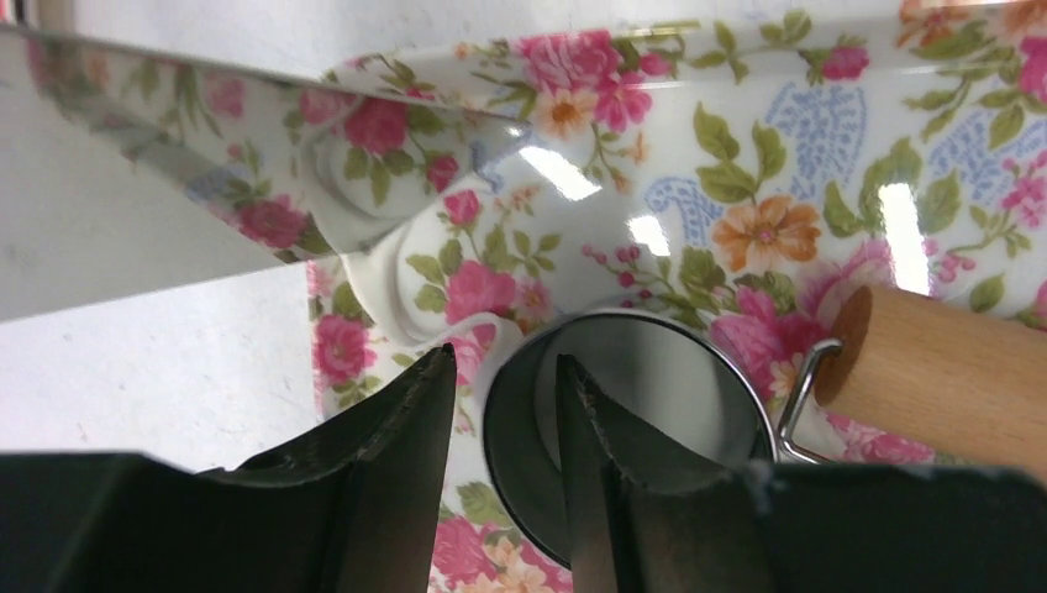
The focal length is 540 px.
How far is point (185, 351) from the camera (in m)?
0.22
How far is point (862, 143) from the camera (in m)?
0.13
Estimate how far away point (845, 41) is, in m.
0.12
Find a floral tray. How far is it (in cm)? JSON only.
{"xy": [766, 148], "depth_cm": 13.7}
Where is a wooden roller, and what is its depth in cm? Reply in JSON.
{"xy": [938, 371], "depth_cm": 10.7}
